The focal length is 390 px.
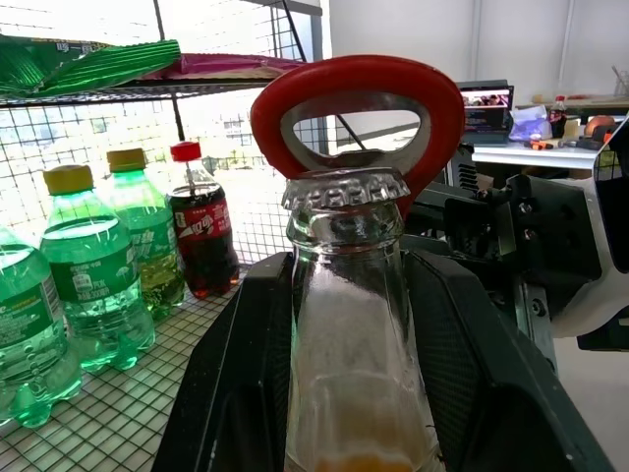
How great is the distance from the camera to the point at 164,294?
0.385 meters

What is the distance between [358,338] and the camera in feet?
0.300

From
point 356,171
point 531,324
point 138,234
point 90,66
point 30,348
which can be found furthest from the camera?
point 138,234

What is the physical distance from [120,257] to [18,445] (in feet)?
0.448

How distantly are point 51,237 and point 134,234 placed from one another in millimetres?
78

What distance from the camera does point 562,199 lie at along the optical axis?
0.454 feet

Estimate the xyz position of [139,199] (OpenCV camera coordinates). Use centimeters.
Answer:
(-15.8, -3.6, 34.9)

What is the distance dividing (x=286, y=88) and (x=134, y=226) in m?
0.319

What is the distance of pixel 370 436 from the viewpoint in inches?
3.54

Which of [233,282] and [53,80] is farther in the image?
[233,282]

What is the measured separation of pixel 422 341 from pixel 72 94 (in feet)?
0.603

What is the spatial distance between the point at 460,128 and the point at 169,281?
0.360 metres

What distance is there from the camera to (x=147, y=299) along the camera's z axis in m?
0.373

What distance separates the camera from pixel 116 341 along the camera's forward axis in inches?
12.30

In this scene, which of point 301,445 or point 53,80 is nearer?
point 301,445

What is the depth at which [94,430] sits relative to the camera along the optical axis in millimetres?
256

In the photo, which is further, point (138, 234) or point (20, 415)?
point (138, 234)

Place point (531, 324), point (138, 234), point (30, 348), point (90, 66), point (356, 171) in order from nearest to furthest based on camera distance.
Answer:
point (356, 171), point (531, 324), point (90, 66), point (30, 348), point (138, 234)

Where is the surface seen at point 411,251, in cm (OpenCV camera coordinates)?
(2.4, 0.3, 9.7)

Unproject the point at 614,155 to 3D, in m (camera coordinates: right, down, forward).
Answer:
(0.103, -0.028, 0.131)

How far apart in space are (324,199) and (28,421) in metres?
0.299

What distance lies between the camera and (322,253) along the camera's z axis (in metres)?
0.090

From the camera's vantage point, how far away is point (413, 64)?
70mm
